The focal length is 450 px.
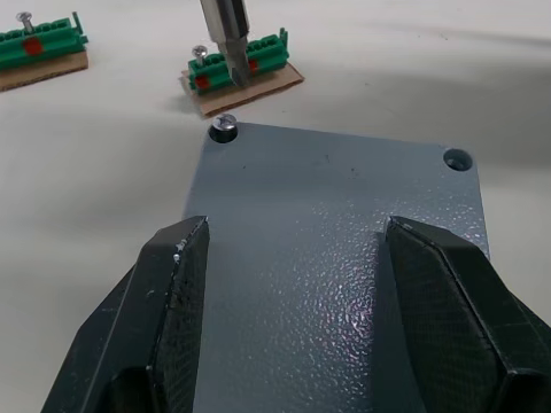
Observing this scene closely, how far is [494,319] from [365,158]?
0.06m

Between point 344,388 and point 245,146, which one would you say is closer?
point 344,388

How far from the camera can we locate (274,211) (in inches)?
4.01

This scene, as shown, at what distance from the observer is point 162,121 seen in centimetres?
19.6

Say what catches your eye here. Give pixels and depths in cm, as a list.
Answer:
- lid (330, 278): 9.4 cm
- raised screw (223, 126): 11.1 cm

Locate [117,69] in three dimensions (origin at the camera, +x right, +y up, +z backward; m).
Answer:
(-0.076, 0.066, -0.213)

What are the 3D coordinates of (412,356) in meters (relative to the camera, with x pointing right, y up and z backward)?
(0.025, -0.027, -0.085)

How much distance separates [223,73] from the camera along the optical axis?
0.19 metres

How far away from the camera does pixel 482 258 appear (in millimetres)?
75

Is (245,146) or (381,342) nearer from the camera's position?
(381,342)

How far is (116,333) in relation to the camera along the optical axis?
0.198 ft

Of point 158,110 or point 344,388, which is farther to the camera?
point 158,110

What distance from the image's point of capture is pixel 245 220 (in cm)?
10.0

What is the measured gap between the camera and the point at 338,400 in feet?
0.27

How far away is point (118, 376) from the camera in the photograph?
0.182 ft

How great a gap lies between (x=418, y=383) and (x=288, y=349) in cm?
2.4

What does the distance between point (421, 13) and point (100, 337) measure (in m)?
0.24

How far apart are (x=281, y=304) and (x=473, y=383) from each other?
1.50 inches
